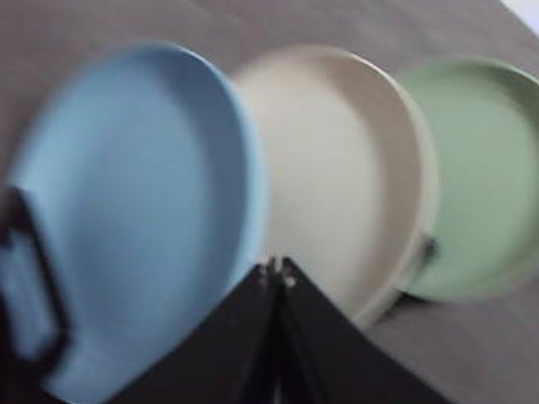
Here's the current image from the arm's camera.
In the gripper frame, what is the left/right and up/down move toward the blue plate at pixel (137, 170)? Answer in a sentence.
Move the gripper 0.082 meters to the left and 0.091 meters down.

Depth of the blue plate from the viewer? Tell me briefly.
Its depth is about 0.416 meters.

